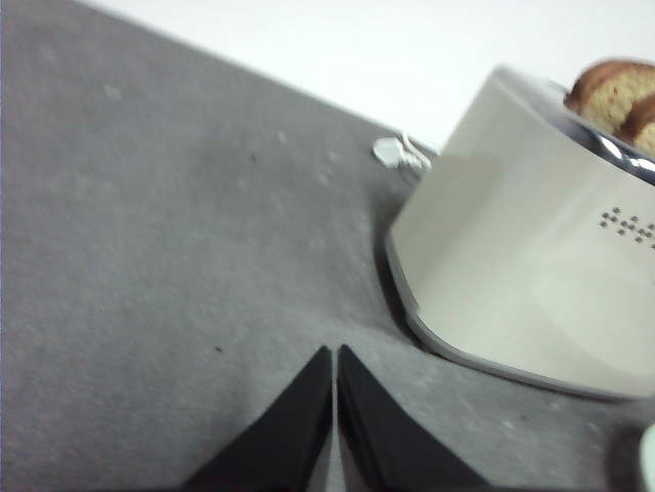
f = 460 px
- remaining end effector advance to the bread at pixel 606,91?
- approx. 23.5 cm
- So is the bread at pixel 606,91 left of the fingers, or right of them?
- right
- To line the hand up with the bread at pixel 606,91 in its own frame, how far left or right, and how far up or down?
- 18.7 cm right and 5.8 cm up
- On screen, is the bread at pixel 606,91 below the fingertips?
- no
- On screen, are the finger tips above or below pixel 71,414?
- above
